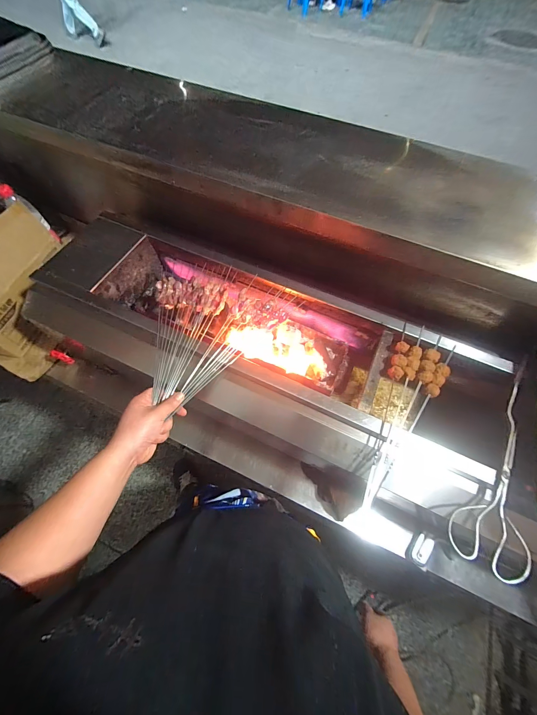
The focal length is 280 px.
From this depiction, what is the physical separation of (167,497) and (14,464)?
77.8 cm

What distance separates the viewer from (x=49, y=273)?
0.60 meters

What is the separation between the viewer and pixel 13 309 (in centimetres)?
70.7

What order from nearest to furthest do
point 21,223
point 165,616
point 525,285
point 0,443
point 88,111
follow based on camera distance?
point 165,616
point 525,285
point 88,111
point 21,223
point 0,443

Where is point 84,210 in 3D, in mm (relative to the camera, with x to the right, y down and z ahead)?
(-657, -524, 996)

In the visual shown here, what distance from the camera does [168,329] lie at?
548 millimetres

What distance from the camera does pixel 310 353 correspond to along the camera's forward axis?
624 mm

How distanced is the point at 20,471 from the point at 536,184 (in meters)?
2.08

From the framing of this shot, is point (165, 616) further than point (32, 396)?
No

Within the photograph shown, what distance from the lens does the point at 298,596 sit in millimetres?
293

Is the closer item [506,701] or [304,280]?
[304,280]

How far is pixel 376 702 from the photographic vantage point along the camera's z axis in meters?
0.22

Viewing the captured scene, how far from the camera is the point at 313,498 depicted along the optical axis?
0.63 meters

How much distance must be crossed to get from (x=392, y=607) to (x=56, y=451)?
5.589 ft

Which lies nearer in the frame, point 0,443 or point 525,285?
point 525,285

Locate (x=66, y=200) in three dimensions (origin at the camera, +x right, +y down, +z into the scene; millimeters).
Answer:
(-682, -530, 942)

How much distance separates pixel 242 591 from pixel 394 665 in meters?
0.42

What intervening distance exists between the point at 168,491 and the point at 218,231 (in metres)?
1.19

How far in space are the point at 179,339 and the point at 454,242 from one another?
495mm

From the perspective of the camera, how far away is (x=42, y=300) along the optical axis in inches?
24.32

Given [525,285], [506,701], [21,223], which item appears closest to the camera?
[525,285]

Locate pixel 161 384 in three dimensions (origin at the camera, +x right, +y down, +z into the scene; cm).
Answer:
(-19.1, 4.8, 49.6)

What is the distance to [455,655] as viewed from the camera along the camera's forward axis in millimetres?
1108
